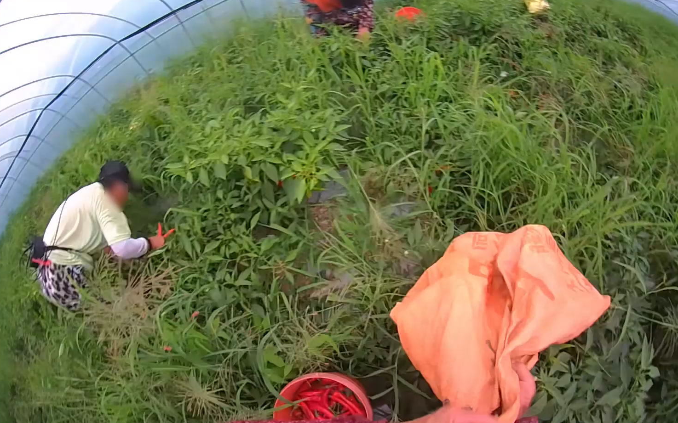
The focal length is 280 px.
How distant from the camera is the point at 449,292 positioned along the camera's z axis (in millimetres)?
444

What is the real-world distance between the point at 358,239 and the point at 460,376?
65.3 cm

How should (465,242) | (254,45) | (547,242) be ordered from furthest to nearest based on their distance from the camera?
(254,45), (465,242), (547,242)

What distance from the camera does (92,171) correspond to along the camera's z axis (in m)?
1.418

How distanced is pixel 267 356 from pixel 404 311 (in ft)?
1.796

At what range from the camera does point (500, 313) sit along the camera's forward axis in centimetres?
46.7

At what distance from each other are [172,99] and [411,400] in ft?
6.749

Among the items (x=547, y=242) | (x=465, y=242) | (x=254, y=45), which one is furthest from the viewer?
(x=254, y=45)

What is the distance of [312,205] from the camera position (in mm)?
1585

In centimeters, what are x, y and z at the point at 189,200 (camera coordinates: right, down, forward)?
(-79.4, -5.5, 135.1)

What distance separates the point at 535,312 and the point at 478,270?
16.8 centimetres

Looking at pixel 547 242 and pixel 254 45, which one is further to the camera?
pixel 254 45

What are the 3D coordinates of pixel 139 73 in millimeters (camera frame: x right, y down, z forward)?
(-2540, -1718, 2582)

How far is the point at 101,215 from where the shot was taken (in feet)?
2.865

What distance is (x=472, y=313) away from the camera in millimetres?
406

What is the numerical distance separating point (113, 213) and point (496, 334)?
1372 mm

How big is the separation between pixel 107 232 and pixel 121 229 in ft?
0.239

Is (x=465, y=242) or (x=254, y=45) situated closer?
(x=465, y=242)

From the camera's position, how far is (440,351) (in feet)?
1.238

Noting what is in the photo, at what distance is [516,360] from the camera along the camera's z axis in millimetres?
356

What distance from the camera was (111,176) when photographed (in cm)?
104.6

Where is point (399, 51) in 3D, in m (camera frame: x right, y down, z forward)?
(0.332, -0.909, 1.394)
